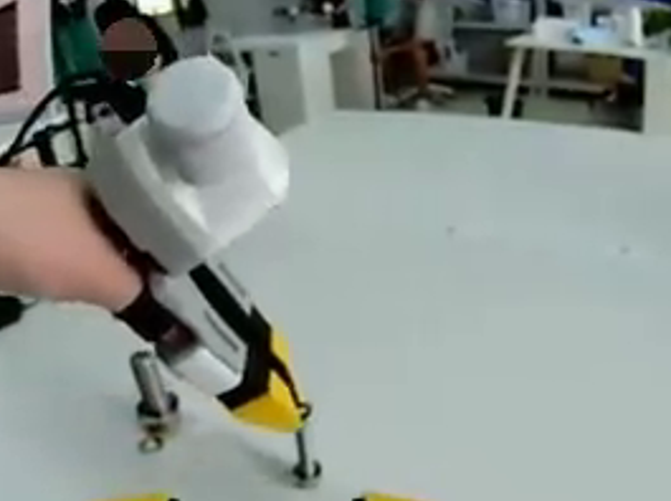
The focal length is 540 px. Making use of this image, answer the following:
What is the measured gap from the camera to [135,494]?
325mm

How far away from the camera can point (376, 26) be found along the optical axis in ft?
12.631

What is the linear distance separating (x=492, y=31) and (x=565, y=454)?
511.3 cm

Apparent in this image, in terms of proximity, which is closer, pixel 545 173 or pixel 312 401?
pixel 312 401

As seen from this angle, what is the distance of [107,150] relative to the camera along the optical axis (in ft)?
0.677

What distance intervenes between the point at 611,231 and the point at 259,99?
3262 millimetres

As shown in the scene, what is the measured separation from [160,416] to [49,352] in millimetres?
190

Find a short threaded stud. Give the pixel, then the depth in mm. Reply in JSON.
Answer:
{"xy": [305, 459], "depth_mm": 325}

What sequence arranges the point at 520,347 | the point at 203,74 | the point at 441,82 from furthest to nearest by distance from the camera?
the point at 441,82 > the point at 520,347 > the point at 203,74

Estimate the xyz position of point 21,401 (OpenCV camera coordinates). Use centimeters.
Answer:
(-28.3, 14.0, 41.6)

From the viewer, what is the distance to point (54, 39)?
0.728m

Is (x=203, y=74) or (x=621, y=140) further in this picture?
(x=621, y=140)

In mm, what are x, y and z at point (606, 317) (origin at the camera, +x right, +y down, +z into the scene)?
(263, 61, 468)

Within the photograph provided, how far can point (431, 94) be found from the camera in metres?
4.409

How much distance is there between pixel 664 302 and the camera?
0.475 meters

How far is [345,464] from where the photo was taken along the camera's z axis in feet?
1.138

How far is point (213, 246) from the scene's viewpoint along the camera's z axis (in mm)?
215

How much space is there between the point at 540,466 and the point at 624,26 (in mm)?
3204
